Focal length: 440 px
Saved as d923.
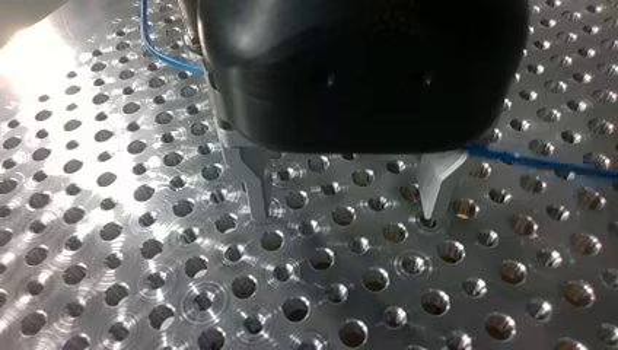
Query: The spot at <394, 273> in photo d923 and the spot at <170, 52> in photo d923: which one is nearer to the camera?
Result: The spot at <394, 273> in photo d923.
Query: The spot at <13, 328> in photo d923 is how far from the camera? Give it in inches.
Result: About 6.0 inches.
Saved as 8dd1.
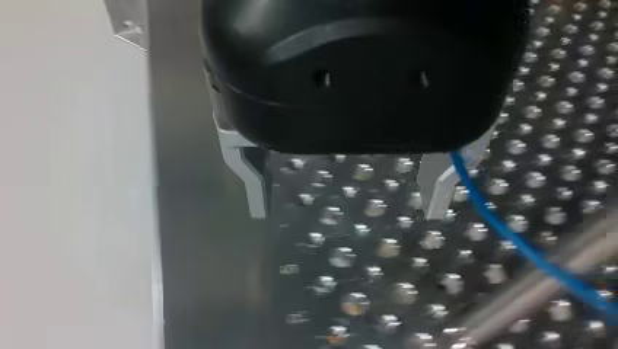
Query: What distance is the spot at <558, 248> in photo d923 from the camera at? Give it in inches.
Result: About 6.0 inches.
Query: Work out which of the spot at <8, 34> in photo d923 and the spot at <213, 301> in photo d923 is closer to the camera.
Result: The spot at <213, 301> in photo d923.
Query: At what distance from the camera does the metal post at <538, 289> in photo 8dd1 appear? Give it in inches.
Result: About 7.2 inches.
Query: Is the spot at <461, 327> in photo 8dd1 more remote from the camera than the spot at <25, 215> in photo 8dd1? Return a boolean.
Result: False
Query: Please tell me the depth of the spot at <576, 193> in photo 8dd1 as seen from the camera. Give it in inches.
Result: About 8.3 inches.
